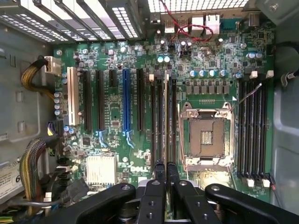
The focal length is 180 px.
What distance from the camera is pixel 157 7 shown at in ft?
0.706

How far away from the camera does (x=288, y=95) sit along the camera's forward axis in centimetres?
23.0

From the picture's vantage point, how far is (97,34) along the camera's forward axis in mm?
250

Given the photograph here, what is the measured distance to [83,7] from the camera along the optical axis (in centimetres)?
17.5

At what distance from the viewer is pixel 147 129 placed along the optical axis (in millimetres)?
276

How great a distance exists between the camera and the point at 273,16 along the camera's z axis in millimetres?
196

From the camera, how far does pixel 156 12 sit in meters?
0.227

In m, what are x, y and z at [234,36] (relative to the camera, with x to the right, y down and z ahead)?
(0.120, -0.109, 0.255)

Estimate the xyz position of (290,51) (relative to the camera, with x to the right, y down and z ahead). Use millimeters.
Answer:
(171, -77, 221)

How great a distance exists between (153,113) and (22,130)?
6.89 inches

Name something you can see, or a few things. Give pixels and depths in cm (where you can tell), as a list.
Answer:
- empty processor socket [205,137]: 26.7 cm
- ram [166,117]
- green motherboard [112,117]: 28.1 cm

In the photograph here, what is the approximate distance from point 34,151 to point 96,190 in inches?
4.78

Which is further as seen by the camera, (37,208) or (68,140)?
(68,140)

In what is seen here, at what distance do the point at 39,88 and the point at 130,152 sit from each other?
0.158m

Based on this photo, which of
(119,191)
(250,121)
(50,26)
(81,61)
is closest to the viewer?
(119,191)

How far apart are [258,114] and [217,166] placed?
0.306ft

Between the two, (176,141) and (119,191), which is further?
(176,141)

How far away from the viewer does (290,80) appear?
0.742 feet
